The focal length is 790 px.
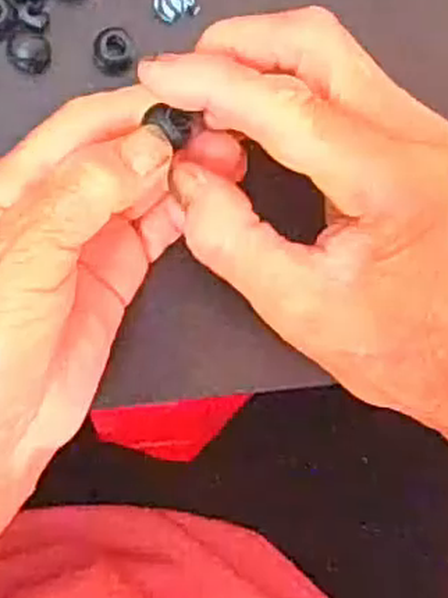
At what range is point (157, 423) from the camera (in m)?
0.55

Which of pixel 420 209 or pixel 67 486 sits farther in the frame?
pixel 67 486

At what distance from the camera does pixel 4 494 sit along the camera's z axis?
0.835 feet

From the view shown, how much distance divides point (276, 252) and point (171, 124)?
4.9 centimetres

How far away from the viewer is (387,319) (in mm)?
230

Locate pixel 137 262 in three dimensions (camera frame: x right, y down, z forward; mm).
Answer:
(-30, -13, 277)

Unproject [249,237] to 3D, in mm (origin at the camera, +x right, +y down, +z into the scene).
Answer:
(7, -18, 230)

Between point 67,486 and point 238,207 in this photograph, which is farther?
point 67,486

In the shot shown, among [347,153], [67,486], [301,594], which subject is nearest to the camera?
[347,153]

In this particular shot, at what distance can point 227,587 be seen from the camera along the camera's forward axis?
1.317ft

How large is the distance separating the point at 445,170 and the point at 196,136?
0.251 feet

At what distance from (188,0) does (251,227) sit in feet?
0.35

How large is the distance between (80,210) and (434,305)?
4.05 inches

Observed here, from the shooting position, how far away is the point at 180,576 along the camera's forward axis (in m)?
0.39

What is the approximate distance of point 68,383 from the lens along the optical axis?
0.25 m

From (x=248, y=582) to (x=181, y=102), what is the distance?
0.871ft

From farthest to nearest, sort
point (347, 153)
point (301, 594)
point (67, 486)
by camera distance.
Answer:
point (67, 486) > point (301, 594) > point (347, 153)

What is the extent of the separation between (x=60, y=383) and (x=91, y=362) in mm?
14

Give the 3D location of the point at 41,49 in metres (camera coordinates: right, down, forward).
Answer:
(-0.066, -0.090, 0.274)

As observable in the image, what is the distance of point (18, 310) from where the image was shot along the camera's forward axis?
0.728 feet

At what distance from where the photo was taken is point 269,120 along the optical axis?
21.4 centimetres

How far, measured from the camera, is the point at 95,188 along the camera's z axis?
0.22 metres

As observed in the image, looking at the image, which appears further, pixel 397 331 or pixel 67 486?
pixel 67 486
